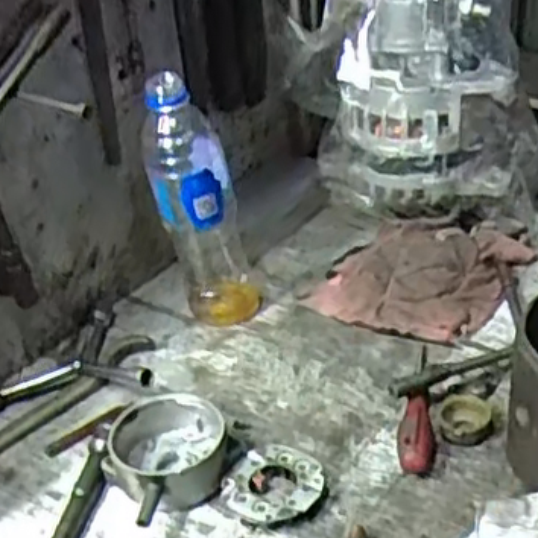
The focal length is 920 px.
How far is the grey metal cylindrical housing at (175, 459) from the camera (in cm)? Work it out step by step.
Edge pixels: (146, 396), (146, 527)
Actual span ≈ 9.4 cm
Span in the image = 527 - 396 = 131 px
Depth = focal length · actual span / span in the image = 920 · 9.4 / 131 = 66.0 cm
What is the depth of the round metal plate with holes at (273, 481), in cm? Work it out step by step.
Edge pixels: (221, 490), (328, 490)
Actual span ≈ 7.5 cm
Span in the image = 328 - 221 = 107 px
Depth = focal length · actual span / span in the image = 920 · 7.5 / 107 = 64.5 cm
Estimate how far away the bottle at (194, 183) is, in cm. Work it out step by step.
Edge pixels: (159, 72), (231, 325)
Actual span ≈ 21.8 cm
Span in the image = √((231 - 159)² + (325 - 72)²) = 263 px
Depth = focal length · actual span / span in the image = 920 · 21.8 / 263 = 76.3 cm
